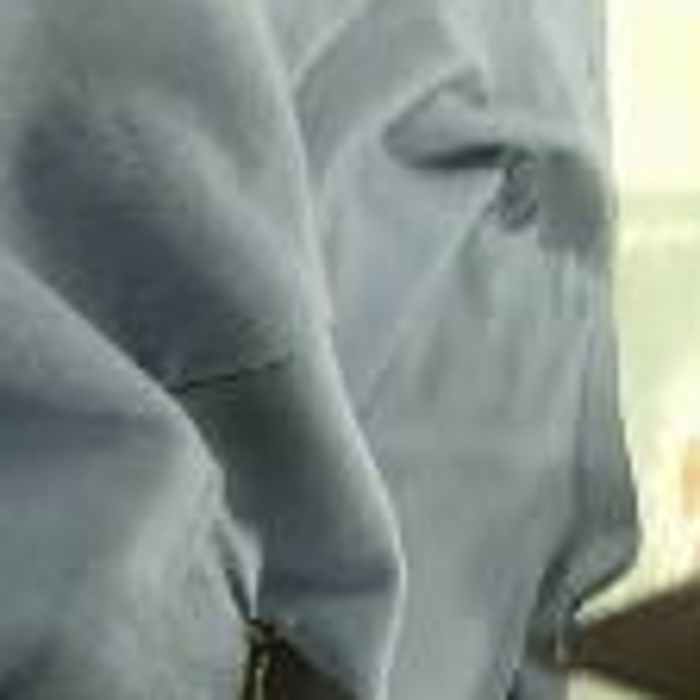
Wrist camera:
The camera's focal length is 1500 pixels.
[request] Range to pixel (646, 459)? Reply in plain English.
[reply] In camera coordinates, pixel (646, 459) has a depth of 649 mm.
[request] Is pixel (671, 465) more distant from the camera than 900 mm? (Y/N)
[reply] N
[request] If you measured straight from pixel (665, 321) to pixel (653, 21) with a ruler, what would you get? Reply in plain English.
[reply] The Euclidean distance from pixel (665, 321) to pixel (653, 21) measures 126 mm.
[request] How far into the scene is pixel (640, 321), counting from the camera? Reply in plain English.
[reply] The image puts pixel (640, 321) at a depth of 632 mm.
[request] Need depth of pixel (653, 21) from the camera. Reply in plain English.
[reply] Measured from the camera, pixel (653, 21) is 629 mm away.
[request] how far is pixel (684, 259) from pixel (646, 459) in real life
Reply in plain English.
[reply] A straight line from pixel (646, 459) to pixel (684, 259) would be 93 mm long.
